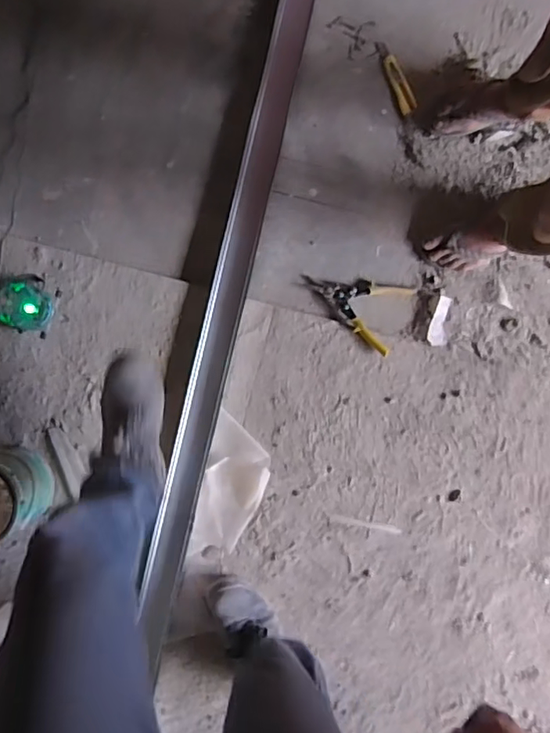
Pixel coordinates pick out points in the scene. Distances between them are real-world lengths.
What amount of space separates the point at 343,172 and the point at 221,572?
91.4 cm

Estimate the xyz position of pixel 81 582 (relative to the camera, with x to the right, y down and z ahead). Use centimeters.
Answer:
(-19.9, 22.0, 56.3)

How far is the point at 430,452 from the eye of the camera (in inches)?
48.79

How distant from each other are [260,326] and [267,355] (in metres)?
0.07

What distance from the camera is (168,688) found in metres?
1.20

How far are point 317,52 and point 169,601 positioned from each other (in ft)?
4.05

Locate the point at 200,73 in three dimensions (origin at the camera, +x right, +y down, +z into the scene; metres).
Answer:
(-0.172, -0.673, 1.238)

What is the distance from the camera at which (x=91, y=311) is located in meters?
1.19

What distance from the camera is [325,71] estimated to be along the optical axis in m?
1.23

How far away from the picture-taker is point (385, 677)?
1.24 m

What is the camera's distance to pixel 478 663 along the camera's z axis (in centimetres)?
125.8

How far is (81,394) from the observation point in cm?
119.0

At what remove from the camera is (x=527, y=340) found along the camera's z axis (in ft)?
4.13

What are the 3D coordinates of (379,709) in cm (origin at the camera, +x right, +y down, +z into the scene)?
(21.5, 72.0, 123.8)

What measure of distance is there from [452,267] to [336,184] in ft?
1.02

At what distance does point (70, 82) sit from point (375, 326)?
0.89m

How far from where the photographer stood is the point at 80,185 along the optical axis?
1.22 m

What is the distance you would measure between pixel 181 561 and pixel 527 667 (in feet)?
2.51
